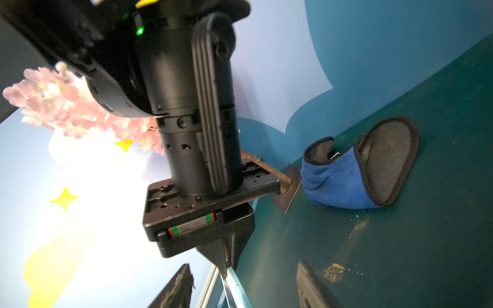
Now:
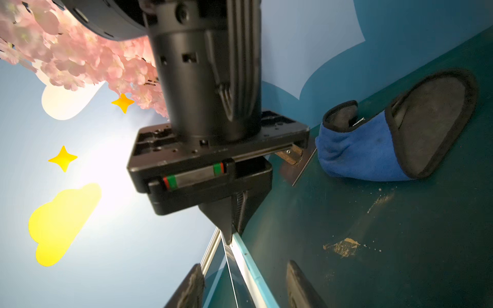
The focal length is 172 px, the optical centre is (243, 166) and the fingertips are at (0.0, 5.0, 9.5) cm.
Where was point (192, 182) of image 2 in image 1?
[190, 229]
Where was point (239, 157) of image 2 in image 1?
[226, 206]
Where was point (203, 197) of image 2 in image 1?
[199, 241]
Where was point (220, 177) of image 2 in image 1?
[212, 224]
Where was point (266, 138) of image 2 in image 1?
[245, 191]
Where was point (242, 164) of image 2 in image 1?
[229, 212]
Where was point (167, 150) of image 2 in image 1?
[171, 205]
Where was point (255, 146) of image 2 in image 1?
[237, 198]
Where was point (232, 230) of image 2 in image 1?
[226, 265]
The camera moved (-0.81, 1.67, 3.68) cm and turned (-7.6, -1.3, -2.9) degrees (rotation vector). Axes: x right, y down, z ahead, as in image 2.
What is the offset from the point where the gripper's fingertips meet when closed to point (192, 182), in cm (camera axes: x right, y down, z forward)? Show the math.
Same point in image 1: (190, 229)
Lens distortion: small, but non-square pixels can throw off triangulation
Depth ~ 8.5 cm
Right of the camera = (x - centre x) * depth / focal length = (192 - 243) * 8.5 / 172 = -2.5 cm
Down from the camera = (y - centre y) * depth / focal length = (182 - 166) * 8.5 / 172 = 0.8 cm
Offset = (right, down, depth) - fingertips = (-2.5, 0.8, 8.5) - (0.0, 5.0, 9.5) = (-2.5, -4.2, -1.0) cm
Between the fingers? no
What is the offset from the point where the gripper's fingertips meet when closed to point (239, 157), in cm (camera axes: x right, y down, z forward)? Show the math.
Same point in image 1: (226, 206)
Lens distortion: small, but non-square pixels can throw off triangulation
Depth ~ 8.7 cm
Right of the camera = (x - centre x) * depth / focal length = (239 - 243) * 8.7 / 172 = -0.2 cm
Down from the camera = (y - centre y) * depth / focal length = (157 - 166) * 8.7 / 172 = -0.5 cm
Offset = (right, down, depth) - fingertips = (-0.2, -0.5, 8.7) - (0.0, 5.0, 9.5) = (-0.2, -5.5, -0.8) cm
Between the fingers? no
